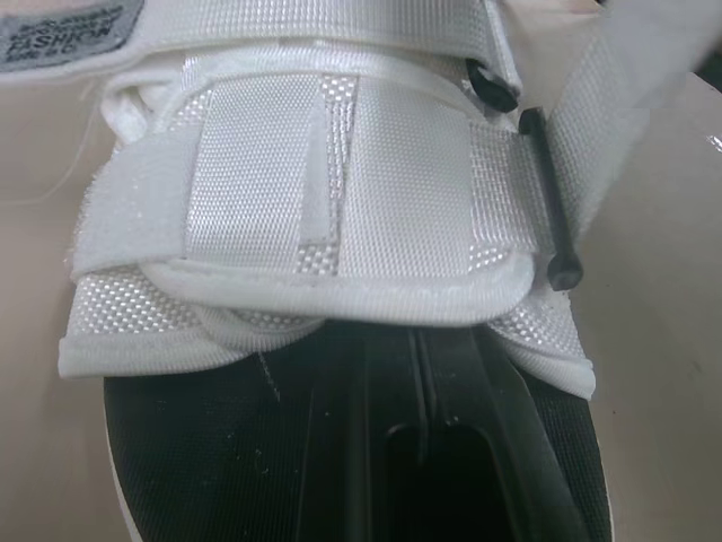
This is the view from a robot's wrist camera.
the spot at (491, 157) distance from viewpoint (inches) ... 3
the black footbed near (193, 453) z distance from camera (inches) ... 3
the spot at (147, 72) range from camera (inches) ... 3
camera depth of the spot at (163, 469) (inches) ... 3
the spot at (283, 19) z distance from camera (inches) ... 3
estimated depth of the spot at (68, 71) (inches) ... 3
